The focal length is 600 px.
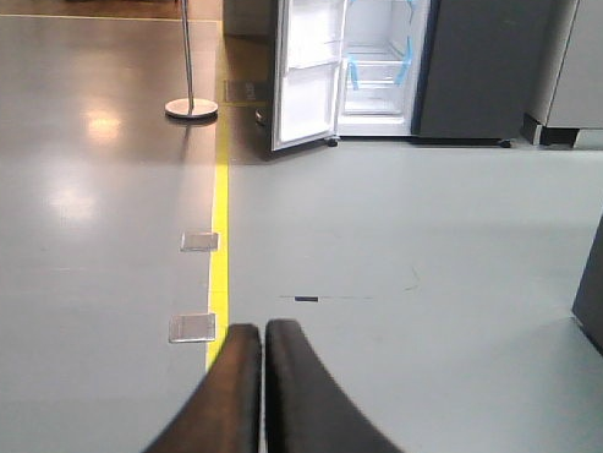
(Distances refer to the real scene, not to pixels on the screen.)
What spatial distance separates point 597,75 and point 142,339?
2.27 metres

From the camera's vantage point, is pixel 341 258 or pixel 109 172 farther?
pixel 109 172

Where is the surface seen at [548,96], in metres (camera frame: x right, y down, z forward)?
(1.091, -0.580, 2.766)

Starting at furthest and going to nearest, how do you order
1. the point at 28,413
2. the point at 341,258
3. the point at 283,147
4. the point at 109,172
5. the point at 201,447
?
the point at 283,147
the point at 109,172
the point at 341,258
the point at 28,413
the point at 201,447

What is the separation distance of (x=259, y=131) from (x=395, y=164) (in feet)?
2.23

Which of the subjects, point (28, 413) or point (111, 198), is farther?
point (111, 198)

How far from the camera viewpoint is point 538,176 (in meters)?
2.54

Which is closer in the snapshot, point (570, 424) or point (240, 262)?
point (570, 424)

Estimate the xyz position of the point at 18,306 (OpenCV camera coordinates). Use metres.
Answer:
(-0.751, 0.214, 1.575)

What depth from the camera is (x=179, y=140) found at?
2694 mm

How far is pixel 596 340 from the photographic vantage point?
1.59 m

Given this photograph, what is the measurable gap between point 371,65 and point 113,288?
1593mm

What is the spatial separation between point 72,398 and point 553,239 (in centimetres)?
157.3

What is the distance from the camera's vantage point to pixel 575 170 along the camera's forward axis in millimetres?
2611

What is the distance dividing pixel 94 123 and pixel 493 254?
1.92 meters

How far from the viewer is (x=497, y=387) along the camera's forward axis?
143.7 cm

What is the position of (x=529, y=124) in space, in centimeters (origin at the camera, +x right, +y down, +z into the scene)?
(106.2, -48.1, 291.8)

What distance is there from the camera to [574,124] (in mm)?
2821

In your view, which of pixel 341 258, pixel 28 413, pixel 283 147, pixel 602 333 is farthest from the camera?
pixel 283 147

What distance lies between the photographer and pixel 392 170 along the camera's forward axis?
250.7 cm

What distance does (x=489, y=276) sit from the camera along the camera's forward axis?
184.9 cm

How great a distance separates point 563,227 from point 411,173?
60.1 cm

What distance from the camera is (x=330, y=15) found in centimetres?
239.3
